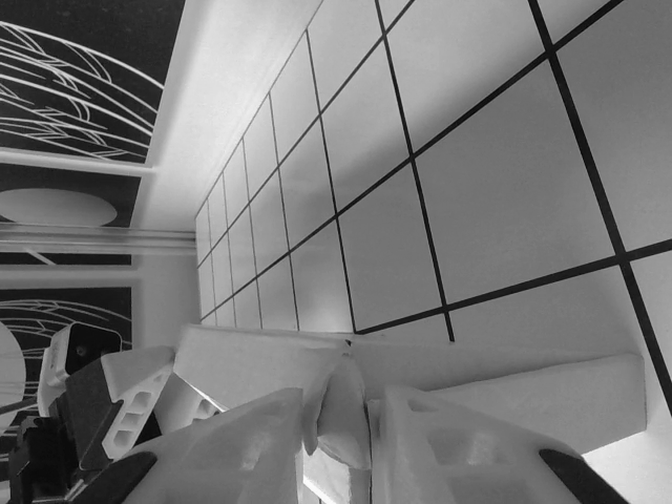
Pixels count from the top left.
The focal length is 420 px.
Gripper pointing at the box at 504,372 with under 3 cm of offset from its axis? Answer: No.
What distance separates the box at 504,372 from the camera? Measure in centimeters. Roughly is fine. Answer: 12 cm.
